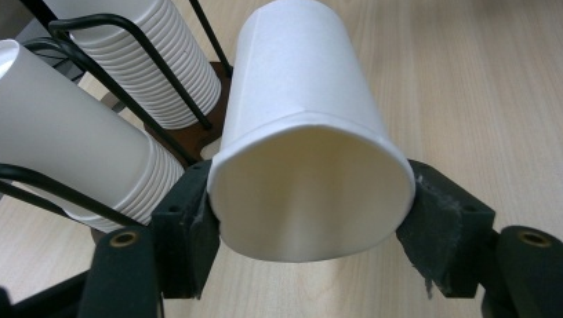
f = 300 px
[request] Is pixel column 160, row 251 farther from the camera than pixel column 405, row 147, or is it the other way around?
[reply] Pixel column 405, row 147.
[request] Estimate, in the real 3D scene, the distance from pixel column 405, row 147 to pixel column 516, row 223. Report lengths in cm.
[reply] 8.0cm.
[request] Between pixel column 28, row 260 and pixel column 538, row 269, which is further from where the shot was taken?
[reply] Pixel column 28, row 260.
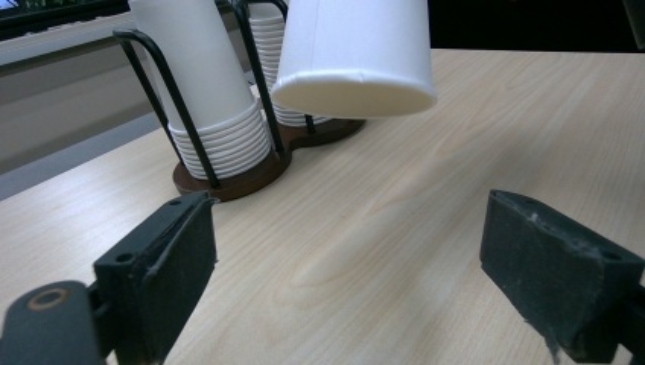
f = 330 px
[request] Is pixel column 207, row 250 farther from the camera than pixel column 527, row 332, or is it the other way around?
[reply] Pixel column 527, row 332.
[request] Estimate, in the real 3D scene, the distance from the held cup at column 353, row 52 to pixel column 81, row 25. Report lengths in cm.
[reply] 154.6cm.
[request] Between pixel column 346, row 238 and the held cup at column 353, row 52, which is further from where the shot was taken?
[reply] Pixel column 346, row 238.
